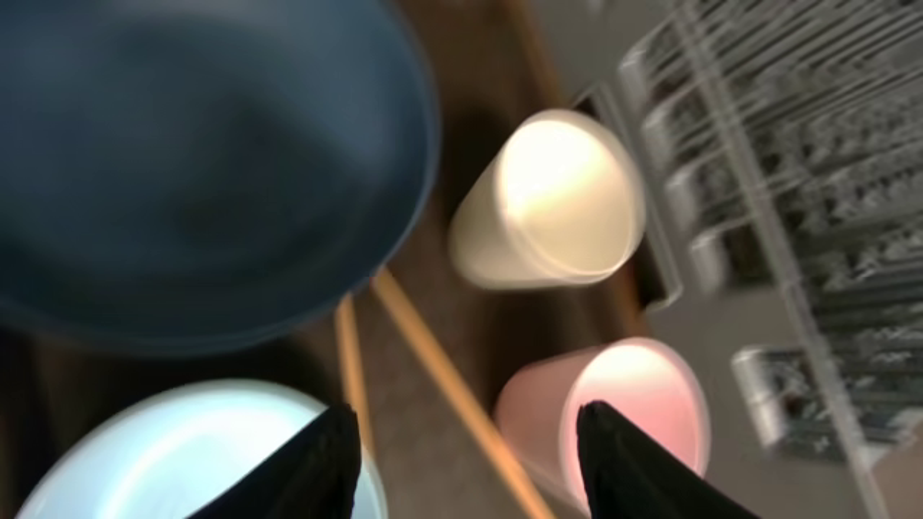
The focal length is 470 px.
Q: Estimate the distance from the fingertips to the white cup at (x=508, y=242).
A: 11.3 cm.
